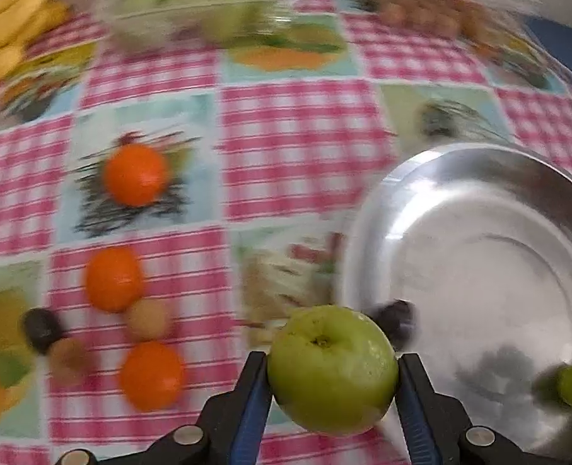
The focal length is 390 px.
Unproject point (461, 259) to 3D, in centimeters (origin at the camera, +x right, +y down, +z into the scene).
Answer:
(11.2, 1.6, 22.9)

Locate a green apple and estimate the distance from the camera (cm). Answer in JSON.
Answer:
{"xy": [332, 368], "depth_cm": 9.4}

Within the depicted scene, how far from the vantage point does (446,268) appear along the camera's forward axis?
22.6 centimetres

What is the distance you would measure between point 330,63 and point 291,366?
0.914ft

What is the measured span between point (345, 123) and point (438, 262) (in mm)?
123

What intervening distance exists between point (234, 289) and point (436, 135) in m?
0.190

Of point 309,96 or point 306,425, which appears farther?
point 309,96

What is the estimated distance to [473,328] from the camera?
208mm

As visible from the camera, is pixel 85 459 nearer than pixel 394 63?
Yes

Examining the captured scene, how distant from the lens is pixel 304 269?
0.223m

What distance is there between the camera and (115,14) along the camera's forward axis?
273 mm

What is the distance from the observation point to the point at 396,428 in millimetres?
153

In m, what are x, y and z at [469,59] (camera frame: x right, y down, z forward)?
(0.178, -0.177, 0.329)

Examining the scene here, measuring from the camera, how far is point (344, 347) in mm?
96

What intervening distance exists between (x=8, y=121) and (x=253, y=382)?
1.109ft

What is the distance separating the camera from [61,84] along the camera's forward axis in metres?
0.297

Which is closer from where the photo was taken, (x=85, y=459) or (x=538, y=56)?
(x=85, y=459)

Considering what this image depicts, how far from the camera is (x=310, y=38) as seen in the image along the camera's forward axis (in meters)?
0.331
